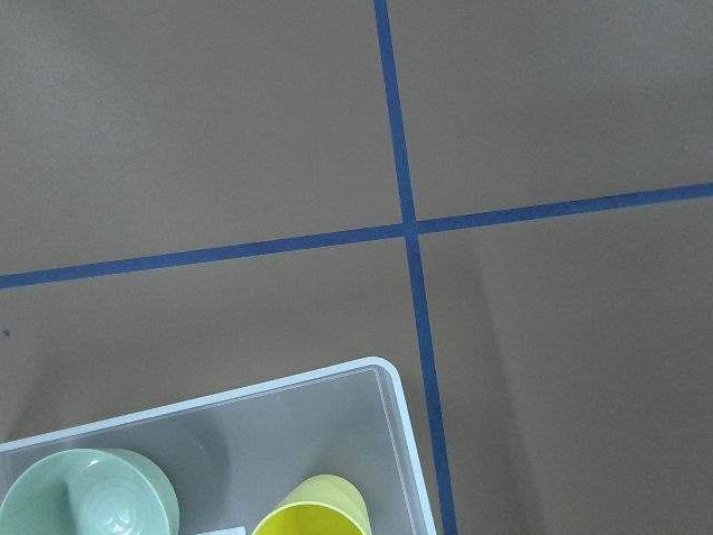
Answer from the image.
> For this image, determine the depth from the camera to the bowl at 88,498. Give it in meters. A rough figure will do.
0.38 meters
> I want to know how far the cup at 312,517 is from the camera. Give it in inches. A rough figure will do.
14 inches
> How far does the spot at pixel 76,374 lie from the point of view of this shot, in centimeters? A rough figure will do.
39 centimeters
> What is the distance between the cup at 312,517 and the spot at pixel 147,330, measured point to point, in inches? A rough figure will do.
7 inches
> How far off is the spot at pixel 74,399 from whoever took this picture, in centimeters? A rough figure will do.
39 centimeters
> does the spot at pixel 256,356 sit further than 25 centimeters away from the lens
Yes
